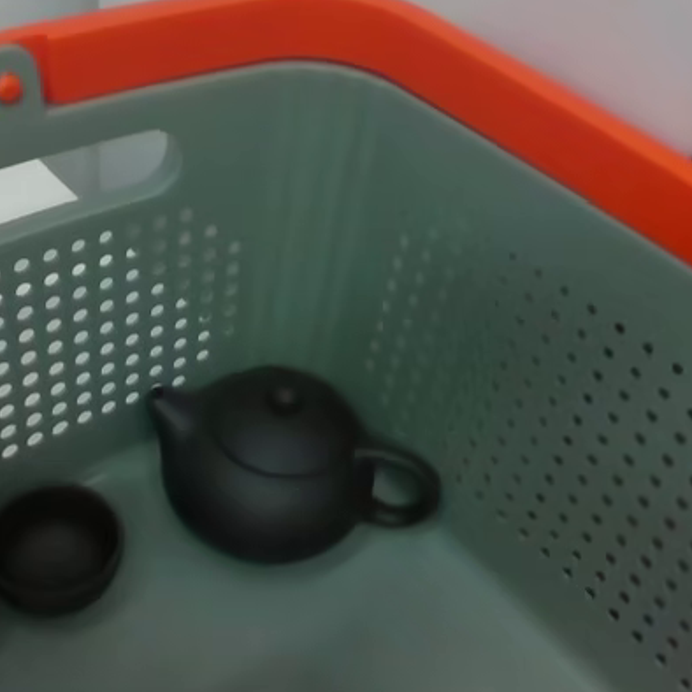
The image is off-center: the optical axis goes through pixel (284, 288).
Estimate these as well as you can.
(1) Report x, y, z in mm for the teapot, relative to the camera, with axes x right, y down, z forward.
Solution: (-5, 59, 379)
